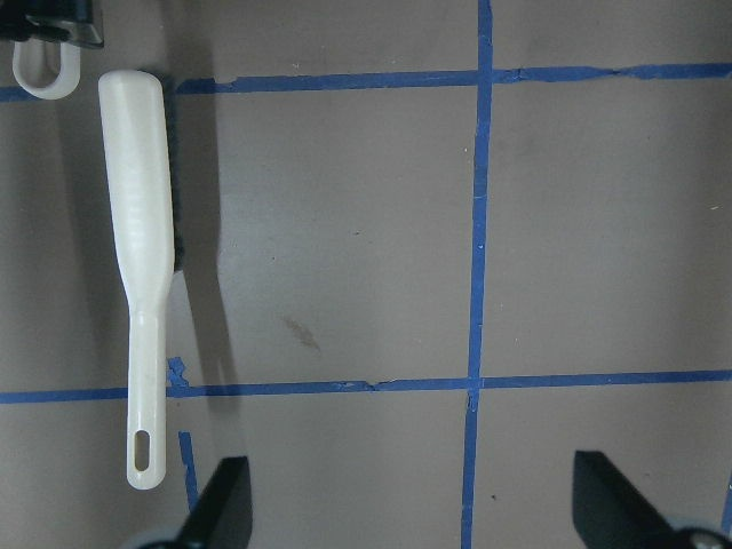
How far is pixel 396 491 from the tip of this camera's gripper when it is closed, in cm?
34.0

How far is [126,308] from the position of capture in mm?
422

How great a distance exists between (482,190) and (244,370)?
0.238 metres

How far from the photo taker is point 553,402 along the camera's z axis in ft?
1.469

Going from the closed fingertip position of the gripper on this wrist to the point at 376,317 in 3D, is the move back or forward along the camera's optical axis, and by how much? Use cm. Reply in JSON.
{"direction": "forward", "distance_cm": 26.5}

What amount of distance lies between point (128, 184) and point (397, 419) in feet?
0.908

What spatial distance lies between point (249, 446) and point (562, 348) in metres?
0.276

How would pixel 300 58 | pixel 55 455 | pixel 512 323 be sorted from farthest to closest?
pixel 55 455 → pixel 512 323 → pixel 300 58

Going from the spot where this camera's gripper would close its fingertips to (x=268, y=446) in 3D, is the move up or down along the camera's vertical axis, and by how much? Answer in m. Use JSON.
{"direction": "down", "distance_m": 0.091}

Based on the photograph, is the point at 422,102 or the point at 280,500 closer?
the point at 422,102

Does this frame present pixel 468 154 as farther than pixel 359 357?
No

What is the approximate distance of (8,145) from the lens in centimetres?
38.5

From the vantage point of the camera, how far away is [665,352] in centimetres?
43.6

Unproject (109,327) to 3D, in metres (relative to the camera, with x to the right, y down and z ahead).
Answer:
(-0.208, 0.043, 0.427)

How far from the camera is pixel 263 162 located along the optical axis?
0.390 meters

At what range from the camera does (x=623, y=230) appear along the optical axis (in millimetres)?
406

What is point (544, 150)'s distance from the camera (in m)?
0.388

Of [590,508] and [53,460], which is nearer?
[590,508]

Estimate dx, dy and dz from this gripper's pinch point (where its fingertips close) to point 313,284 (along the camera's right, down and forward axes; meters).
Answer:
(-0.054, -0.050, 0.257)

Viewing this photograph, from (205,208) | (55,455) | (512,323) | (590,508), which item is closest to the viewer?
(590,508)

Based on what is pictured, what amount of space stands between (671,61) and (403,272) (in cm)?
24.2

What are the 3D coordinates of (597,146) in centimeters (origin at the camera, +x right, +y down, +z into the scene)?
(16.7, -9.3, 38.8)

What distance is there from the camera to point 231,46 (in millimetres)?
367

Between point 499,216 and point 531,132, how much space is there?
0.065 meters

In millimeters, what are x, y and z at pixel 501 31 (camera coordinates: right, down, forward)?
(91, -167, 365)

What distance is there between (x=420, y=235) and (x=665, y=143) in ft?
0.622

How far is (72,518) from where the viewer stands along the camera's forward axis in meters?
0.478
